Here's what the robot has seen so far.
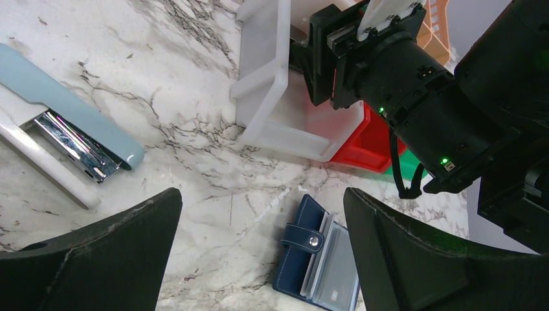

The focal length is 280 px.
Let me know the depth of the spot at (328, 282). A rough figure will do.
That's 327 millimeters.
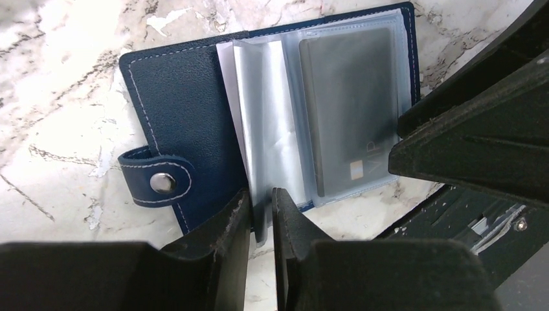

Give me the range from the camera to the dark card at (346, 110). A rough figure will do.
Its depth is about 156 millimeters.
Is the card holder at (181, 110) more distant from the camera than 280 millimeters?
nope
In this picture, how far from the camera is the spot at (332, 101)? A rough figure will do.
I'd estimate 153 millimeters.
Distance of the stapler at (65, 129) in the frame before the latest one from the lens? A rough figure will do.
172 millimeters.
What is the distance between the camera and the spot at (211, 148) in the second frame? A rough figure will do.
Somewhere near 144 millimeters.
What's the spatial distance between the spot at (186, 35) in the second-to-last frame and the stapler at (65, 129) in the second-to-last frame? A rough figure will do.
Close to 140 millimeters.
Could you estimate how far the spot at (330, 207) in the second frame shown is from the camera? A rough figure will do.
Around 179 millimeters.
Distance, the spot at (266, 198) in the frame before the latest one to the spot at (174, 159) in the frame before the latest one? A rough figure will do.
Around 106 millimeters, point to point.
